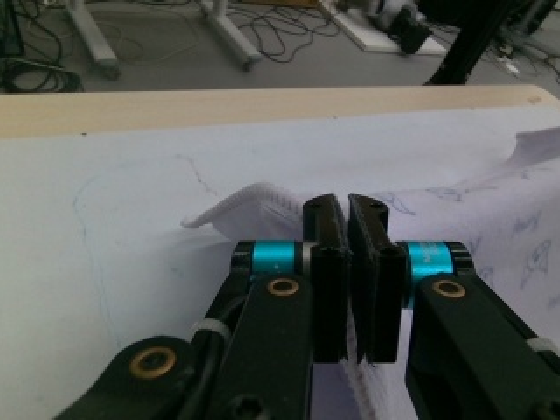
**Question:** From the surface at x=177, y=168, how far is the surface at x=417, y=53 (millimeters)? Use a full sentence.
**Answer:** A string stretched from the surface at x=177, y=168 to the surface at x=417, y=53 would measure 2385 millimeters.

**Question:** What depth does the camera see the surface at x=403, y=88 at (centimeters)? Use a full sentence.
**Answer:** The distance between the lens and the surface at x=403, y=88 is 44.5 centimeters.

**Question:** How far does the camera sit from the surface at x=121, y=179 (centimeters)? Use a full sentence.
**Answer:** The z-distance from the camera to the surface at x=121, y=179 is 23.2 centimeters.

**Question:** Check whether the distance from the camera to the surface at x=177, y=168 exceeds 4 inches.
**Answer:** Yes.

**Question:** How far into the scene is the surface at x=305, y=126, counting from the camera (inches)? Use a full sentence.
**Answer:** From where the picture was taken, the surface at x=305, y=126 is about 12.5 inches away.

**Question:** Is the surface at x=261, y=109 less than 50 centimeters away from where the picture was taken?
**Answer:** Yes.

